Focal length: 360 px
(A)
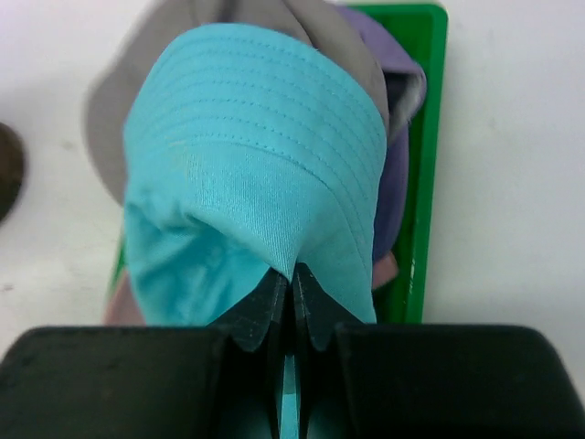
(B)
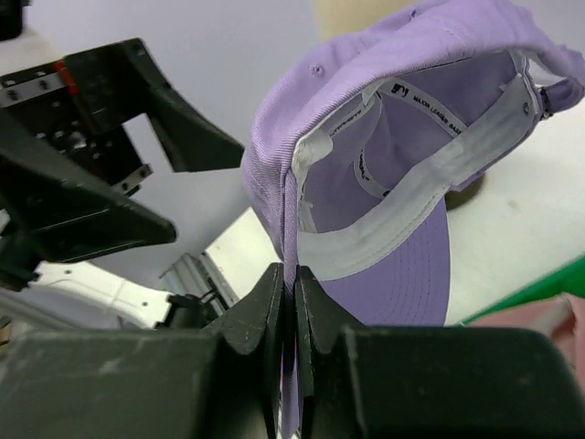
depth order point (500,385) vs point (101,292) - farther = point (101,292)
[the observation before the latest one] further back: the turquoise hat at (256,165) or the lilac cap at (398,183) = the lilac cap
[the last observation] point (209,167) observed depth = 265 mm
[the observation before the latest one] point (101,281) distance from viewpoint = 372 mm
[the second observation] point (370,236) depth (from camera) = 198 mm
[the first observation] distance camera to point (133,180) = 147 mm
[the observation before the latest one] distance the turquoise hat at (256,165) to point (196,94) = 37 mm
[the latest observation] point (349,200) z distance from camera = 201 mm
